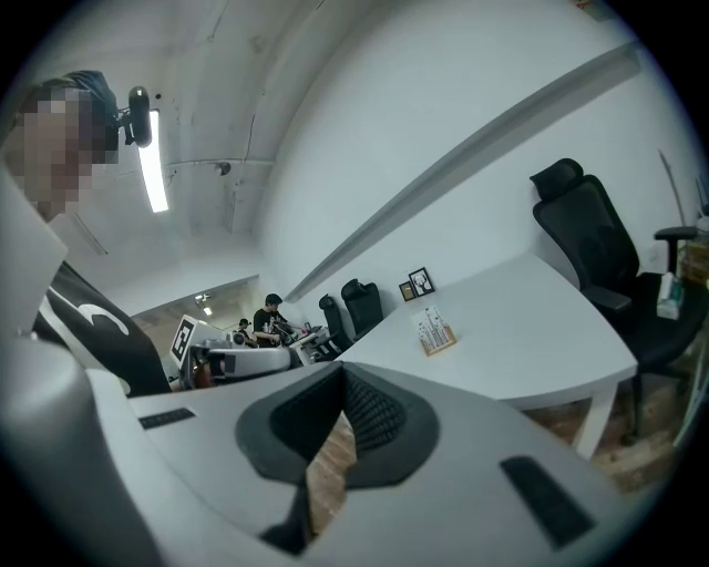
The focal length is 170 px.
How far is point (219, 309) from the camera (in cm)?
418.0
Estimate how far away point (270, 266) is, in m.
2.722
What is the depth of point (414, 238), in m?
1.166
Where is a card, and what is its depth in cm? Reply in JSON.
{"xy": [431, 325], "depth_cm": 46.0}
